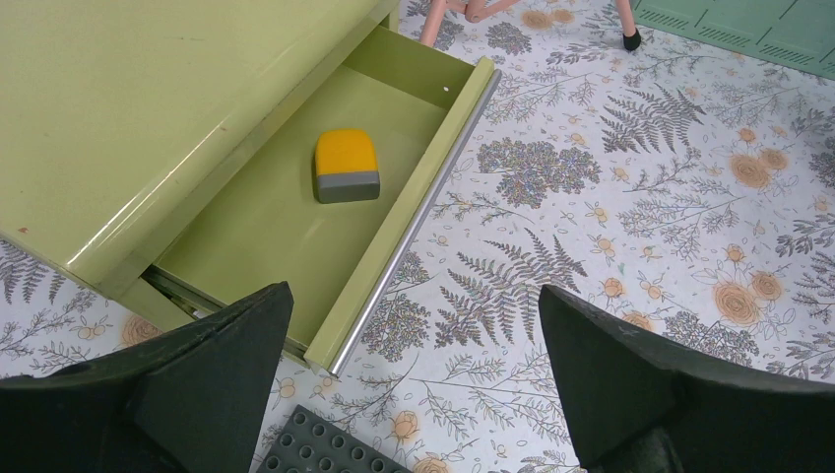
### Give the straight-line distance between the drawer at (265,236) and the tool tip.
171 mm

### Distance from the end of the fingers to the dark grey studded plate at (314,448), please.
206 mm

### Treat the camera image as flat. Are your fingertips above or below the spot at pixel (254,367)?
above

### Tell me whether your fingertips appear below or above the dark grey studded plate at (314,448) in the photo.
above

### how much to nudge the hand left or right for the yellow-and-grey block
left by 50 mm

